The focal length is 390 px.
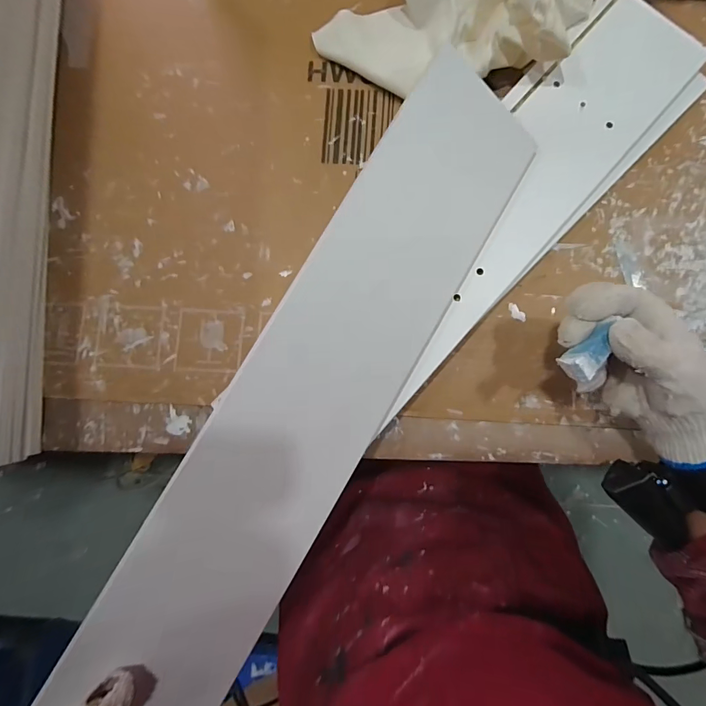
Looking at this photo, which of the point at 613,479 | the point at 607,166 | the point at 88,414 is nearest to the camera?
the point at 613,479

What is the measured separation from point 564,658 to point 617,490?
0.391 feet

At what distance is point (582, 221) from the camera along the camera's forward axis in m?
0.35

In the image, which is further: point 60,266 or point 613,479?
point 60,266

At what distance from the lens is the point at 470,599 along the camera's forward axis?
307 mm

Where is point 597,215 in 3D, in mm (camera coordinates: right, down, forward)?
(240, -135, 353)

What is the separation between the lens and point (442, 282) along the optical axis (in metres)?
0.33

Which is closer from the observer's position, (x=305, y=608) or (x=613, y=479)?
(x=613, y=479)

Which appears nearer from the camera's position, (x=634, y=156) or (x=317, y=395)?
(x=317, y=395)

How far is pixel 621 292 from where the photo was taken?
259 mm

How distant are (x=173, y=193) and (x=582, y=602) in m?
0.54

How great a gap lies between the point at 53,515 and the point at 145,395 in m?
1.11

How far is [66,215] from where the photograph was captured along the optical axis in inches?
16.19

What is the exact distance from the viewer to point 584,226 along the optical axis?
0.35 meters

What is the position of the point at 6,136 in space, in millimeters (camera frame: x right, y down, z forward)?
(-289, -185, 351)

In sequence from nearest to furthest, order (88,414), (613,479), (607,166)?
(613,479) → (607,166) → (88,414)

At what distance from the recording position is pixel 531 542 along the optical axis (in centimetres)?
35.8

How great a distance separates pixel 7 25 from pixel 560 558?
0.68 meters

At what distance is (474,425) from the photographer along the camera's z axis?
36.0 cm

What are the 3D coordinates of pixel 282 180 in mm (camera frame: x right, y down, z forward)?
(-68, -174, 392)

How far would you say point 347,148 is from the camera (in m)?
0.39

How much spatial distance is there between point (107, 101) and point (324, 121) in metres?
0.22

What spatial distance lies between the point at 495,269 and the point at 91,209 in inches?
15.71
